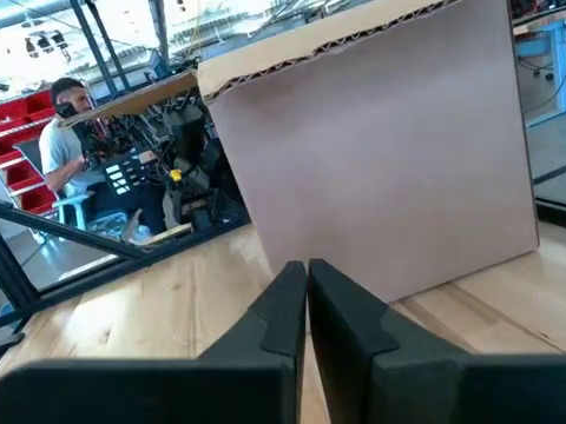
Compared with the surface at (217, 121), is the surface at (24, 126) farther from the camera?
Yes.

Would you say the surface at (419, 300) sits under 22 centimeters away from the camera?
No.

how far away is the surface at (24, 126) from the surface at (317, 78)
Approximately 387.2 centimeters.

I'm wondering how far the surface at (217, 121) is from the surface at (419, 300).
Approximately 25.3 centimeters.

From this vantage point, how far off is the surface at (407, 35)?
Approximately 29.3 centimeters.

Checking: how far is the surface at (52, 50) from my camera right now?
Approximately 354.3 centimeters.

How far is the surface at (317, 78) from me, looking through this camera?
Approximately 29.5 centimeters.

